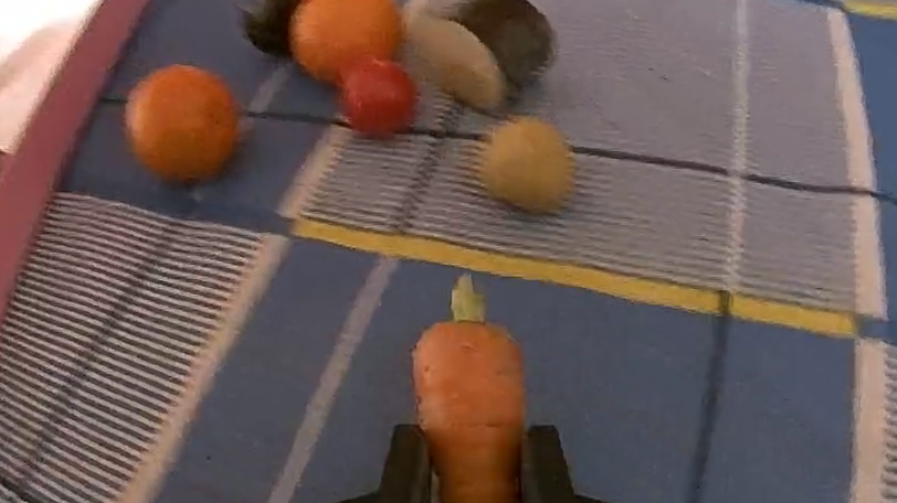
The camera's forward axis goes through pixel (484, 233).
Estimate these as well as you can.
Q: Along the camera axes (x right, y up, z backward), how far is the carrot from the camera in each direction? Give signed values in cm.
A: [0.0, -2.8, -11.1]
